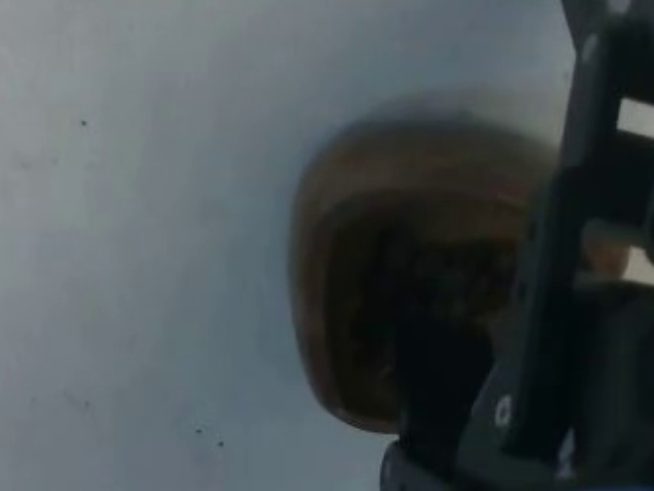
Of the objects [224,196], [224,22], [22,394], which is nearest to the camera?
[224,22]

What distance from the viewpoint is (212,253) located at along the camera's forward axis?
29.3cm

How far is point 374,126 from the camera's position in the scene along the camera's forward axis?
0.875ft

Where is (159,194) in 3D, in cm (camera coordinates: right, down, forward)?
(-3.9, -1.2, 28.1)

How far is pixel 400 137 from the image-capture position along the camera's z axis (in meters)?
0.262

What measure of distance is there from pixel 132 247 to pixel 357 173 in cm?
6.7

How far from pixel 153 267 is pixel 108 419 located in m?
0.062

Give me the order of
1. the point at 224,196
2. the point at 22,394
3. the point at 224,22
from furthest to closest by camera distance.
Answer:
1. the point at 22,394
2. the point at 224,196
3. the point at 224,22

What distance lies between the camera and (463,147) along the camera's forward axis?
10.20 inches

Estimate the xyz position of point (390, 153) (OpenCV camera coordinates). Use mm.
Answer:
(14, -20, 256)

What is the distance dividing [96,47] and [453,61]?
75 millimetres

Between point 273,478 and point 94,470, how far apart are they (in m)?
0.052

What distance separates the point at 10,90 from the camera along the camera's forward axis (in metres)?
0.262

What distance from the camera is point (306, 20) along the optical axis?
0.249 meters

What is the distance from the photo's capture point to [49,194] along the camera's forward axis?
0.282 meters

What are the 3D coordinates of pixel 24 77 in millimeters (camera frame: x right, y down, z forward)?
(-64, -36, 260)

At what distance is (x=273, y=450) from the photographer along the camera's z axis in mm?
346

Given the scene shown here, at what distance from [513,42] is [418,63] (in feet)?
0.068

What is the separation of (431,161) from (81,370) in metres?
0.124

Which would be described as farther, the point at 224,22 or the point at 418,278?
the point at 418,278

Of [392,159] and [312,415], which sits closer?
[392,159]

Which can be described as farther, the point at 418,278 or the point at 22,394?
the point at 22,394

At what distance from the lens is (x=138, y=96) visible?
0.263 metres
